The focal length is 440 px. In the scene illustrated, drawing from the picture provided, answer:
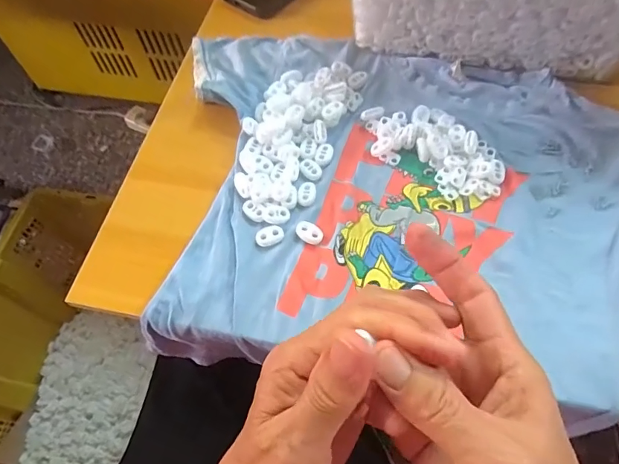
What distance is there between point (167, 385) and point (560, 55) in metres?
0.49

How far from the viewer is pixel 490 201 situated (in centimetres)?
36.5

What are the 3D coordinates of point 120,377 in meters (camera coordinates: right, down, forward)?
(-0.339, 0.261, 0.789)

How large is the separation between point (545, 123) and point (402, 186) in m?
0.15

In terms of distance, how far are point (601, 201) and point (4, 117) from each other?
1.30m

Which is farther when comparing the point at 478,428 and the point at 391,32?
the point at 391,32

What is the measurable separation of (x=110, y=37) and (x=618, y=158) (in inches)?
40.29

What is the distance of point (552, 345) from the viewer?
311 mm

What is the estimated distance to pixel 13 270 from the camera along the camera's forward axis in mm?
718

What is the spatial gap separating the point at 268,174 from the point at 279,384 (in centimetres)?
21.7

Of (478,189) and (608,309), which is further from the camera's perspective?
(478,189)

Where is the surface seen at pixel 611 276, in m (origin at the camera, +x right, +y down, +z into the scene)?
(0.224, 0.033, 0.326)

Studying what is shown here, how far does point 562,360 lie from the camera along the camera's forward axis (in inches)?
11.99

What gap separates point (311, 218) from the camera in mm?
364

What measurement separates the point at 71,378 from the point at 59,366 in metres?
0.04

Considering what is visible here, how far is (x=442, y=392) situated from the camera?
179 millimetres

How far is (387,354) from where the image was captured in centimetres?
18.6

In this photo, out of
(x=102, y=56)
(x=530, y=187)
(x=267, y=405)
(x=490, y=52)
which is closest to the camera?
(x=267, y=405)

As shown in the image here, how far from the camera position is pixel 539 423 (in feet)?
0.58

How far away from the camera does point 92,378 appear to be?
78.4cm

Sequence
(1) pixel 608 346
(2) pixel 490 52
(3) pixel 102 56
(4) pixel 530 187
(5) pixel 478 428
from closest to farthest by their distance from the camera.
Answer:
(5) pixel 478 428
(1) pixel 608 346
(4) pixel 530 187
(2) pixel 490 52
(3) pixel 102 56

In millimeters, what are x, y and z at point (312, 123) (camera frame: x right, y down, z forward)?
(3, -99, 403)

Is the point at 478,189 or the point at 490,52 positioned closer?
the point at 478,189
